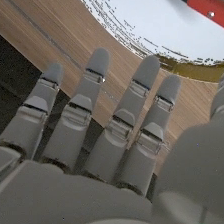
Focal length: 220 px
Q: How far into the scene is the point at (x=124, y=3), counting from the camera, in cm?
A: 22.7 cm
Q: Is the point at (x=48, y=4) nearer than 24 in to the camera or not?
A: yep
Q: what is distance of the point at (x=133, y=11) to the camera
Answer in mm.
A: 228 mm
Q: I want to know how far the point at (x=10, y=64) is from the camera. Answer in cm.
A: 66.8 cm
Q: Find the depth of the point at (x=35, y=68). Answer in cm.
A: 68.6 cm
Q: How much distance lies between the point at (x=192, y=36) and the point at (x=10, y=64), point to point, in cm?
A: 59.7 cm
